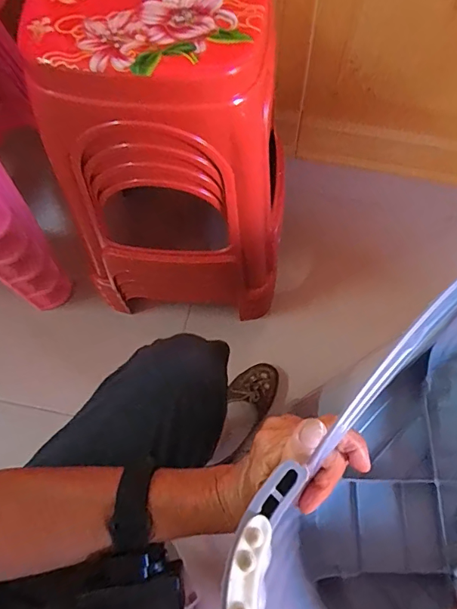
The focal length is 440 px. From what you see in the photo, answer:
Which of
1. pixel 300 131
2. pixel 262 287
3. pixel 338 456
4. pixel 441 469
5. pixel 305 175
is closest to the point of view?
pixel 338 456

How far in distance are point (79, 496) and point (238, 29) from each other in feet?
1.529

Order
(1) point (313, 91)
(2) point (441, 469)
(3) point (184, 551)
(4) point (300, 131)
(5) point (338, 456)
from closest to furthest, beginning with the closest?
(5) point (338, 456), (2) point (441, 469), (3) point (184, 551), (1) point (313, 91), (4) point (300, 131)

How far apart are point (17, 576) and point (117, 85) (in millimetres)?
434

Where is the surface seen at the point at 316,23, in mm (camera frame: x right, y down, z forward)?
(149, -475, 732)

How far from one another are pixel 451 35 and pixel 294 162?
419 millimetres

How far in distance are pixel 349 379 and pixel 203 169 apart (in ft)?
1.013

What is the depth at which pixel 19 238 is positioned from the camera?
26.77 inches

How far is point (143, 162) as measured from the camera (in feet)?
1.779

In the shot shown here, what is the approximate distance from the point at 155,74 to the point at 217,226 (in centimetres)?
67.6

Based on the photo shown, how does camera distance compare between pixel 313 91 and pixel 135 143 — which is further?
pixel 313 91

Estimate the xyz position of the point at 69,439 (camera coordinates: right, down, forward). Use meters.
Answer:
(-0.137, 0.117, 0.395)

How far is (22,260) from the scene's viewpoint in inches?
28.65

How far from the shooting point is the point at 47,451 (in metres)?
0.395

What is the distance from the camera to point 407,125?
90.0cm

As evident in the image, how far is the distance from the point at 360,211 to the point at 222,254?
571 mm

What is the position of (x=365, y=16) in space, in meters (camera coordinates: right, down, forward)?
(0.225, -0.471, 0.704)

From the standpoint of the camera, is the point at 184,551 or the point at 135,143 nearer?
the point at 135,143

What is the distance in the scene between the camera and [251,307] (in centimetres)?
84.5

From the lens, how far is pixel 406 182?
3.327 ft

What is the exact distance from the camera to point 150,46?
45.3 cm

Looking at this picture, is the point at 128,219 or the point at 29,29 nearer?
the point at 29,29

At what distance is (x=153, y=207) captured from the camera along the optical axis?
1096mm
